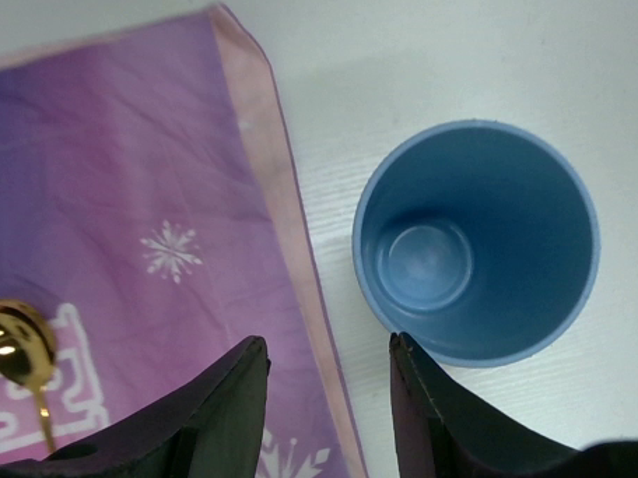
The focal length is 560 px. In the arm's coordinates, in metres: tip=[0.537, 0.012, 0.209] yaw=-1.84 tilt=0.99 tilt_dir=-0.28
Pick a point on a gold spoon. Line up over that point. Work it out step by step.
Gold spoon: pixel (13, 337)
Where the gripper would land: (337, 339)
Error right in the image ≈ -0.172 m
Error up in the image ≈ 0.003 m
Image right, in the arm's axes = (cos(yaw), sin(yaw)) = (cos(-1.84), sin(-1.84)) = (-0.266, -0.964)
Image up, in the arm's axes = (-sin(yaw), cos(yaw)) = (0.964, -0.266)
Move = error right * image right + error up * image up = -0.172 * (-0.266, -0.964) + 0.003 * (0.964, -0.266) = (0.049, 0.165) m
New position = tip + move = (0.537, 0.012) + (0.049, 0.165) = (0.586, 0.177) m
Length of the move = sqrt(0.049^2 + 0.165^2) = 0.172 m
Lined up to begin with (within 0.02 m)? 0.172 >= 0.02, so no
